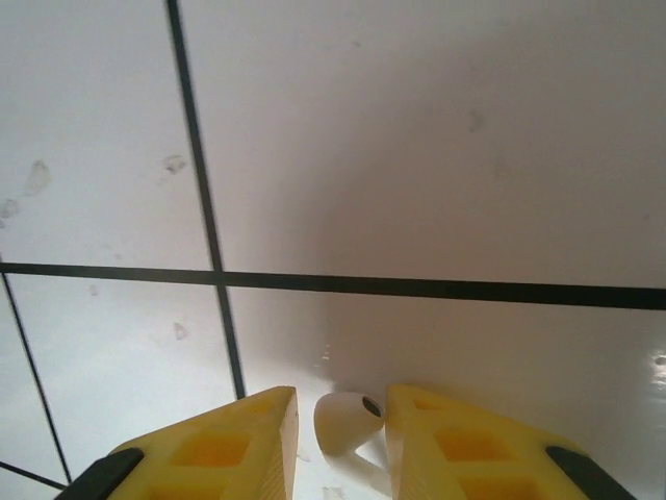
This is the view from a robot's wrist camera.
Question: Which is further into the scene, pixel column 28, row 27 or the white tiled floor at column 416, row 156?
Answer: pixel column 28, row 27

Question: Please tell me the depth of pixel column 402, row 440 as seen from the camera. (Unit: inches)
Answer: 2.8

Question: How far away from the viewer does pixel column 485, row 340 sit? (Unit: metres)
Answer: 0.084

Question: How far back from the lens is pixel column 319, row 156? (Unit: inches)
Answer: 3.4

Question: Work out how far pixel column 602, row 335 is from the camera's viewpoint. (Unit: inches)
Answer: 2.9

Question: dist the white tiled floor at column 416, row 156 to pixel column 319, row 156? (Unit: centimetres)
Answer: 2.1

